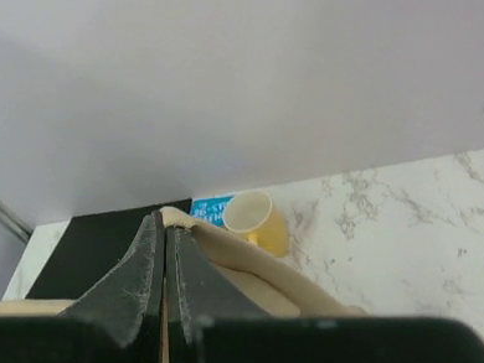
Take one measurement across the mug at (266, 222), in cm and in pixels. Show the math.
Actual size ≈ 10.3 cm
Opposite edges: (228, 202), (287, 233)
Size in pixels = sqrt((287 - 228)^2 + (233 - 202)^2) = 67 px
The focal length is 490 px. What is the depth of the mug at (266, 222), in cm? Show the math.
Depth = focal length * actual size / size in pixels = 490 * 10.3 / 67 = 75.3 cm
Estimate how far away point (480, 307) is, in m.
0.579
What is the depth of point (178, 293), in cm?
8.9
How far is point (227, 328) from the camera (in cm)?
3.5
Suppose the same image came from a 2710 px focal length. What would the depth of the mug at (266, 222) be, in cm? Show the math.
Depth = focal length * actual size / size in pixels = 2710 * 10.3 / 67 = 416.6 cm
